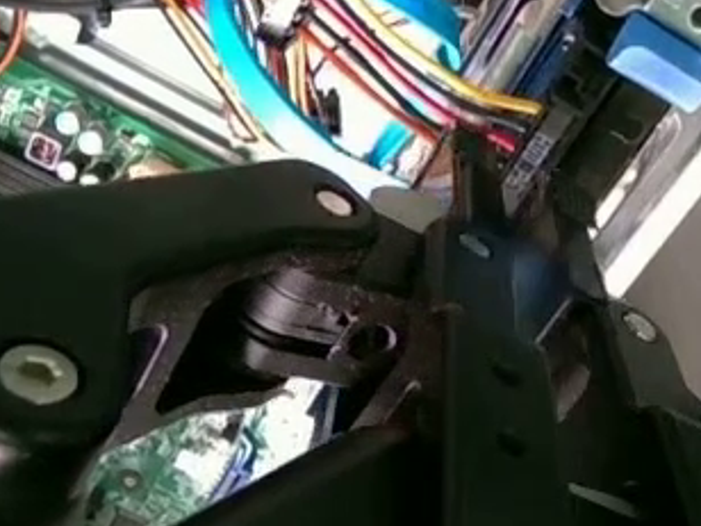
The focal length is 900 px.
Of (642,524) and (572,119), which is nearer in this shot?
(642,524)

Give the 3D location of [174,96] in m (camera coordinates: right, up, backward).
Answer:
(-0.061, 0.059, -0.325)

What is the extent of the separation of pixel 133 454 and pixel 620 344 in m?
0.316

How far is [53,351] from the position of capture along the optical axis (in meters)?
0.074

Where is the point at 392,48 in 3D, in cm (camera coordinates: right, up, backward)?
(0.7, 3.4, -14.4)

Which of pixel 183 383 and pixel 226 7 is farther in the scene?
pixel 226 7

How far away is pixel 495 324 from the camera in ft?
0.335

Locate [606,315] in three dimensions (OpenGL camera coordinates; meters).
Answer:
(0.036, -0.007, -0.125)

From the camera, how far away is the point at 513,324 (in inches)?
4.10

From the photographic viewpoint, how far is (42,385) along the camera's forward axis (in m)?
0.071

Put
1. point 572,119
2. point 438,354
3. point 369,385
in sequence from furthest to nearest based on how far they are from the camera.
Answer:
point 572,119
point 369,385
point 438,354

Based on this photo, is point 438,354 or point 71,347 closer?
point 71,347

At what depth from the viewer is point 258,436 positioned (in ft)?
1.257

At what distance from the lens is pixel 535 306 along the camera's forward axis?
132 mm

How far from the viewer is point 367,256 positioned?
115mm

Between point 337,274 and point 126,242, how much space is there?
0.029m

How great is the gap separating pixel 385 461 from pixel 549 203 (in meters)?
0.075

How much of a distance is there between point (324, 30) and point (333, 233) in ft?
0.176

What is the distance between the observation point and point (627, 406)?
4.21 inches

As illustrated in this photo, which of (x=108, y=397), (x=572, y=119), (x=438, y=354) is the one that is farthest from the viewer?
(x=572, y=119)

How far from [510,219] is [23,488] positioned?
9.3 cm

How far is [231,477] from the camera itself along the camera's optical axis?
0.393 meters

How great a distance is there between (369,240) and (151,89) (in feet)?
0.756
